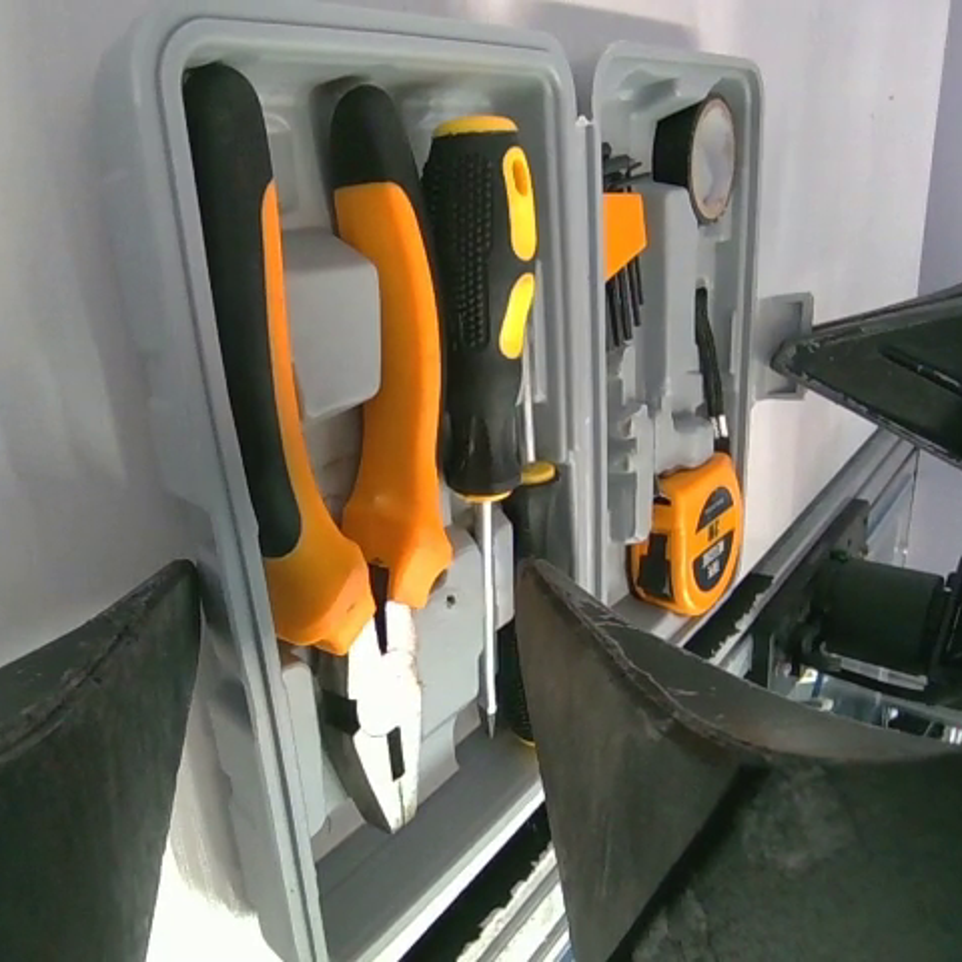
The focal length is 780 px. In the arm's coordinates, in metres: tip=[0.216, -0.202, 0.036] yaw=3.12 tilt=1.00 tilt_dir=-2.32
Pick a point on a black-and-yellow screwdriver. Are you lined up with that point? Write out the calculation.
Black-and-yellow screwdriver: pixel (475, 179)
Spot straight below the gripper: (346, 576)
Error right in the picture ≈ 0.034 m
Error up in the picture ≈ 0.077 m
Picture right, in the arm's axes = (cos(yaw), sin(yaw)) = (cos(3.12), sin(3.12)) = (-1.000, 0.022)
Picture up, in the arm's axes = (-sin(yaw), cos(yaw)) = (-0.022, -1.000)
Move = error right × picture right + error up × picture up = 0.034 × (-1.000, 0.022) + 0.077 × (-0.022, -1.000) = (-0.036, -0.076) m
Goal = tip + move = (0.216, -0.202) + (-0.036, -0.076) = (0.180, -0.278) m
Distance to move = √((-0.036)² + (-0.076)²) = 0.084 m
Lined up (within 0.02 m)? 0.084 ≥ 0.02, so no
